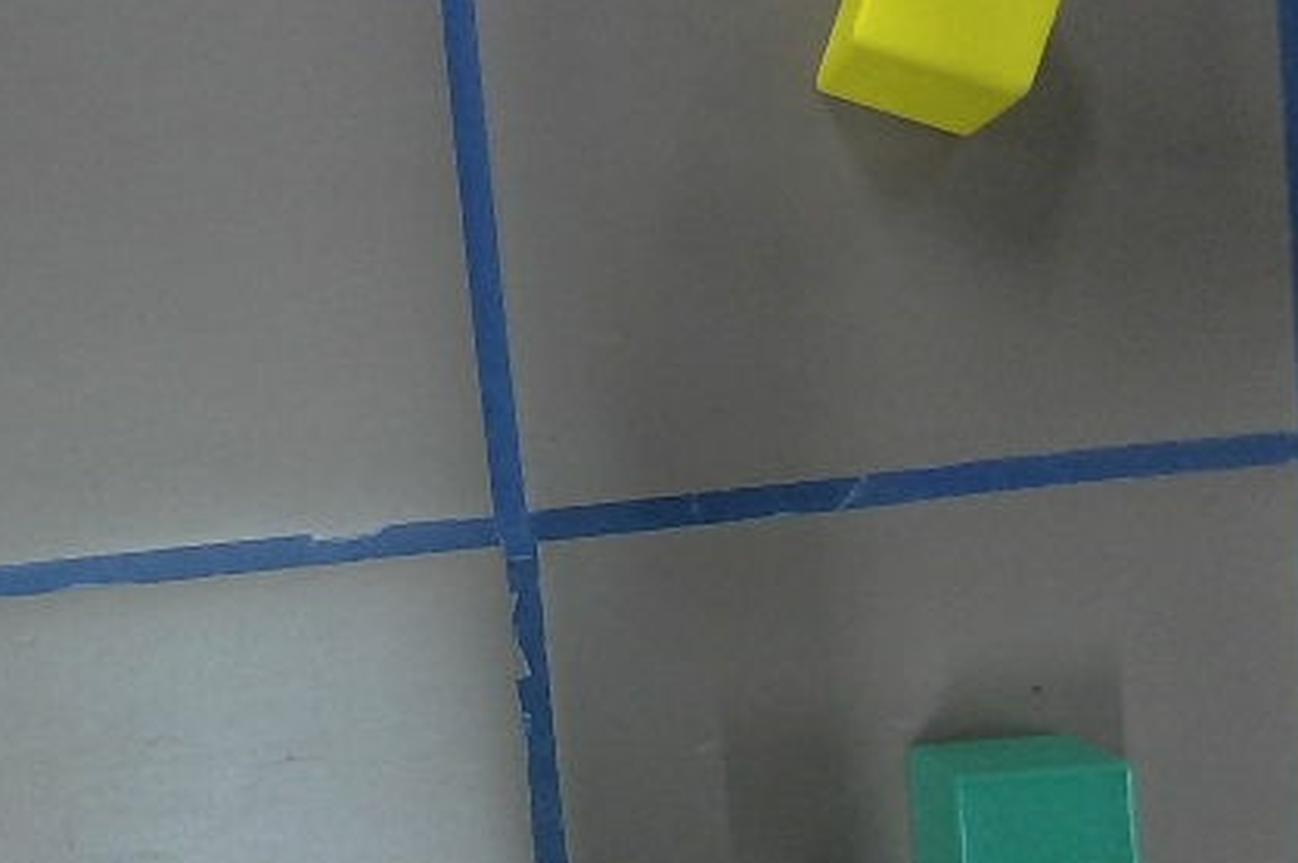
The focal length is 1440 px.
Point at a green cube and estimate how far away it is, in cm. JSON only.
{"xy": [1029, 858], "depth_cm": 39.9}
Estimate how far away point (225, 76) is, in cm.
43.8
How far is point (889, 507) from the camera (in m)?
0.442
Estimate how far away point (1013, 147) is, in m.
0.430
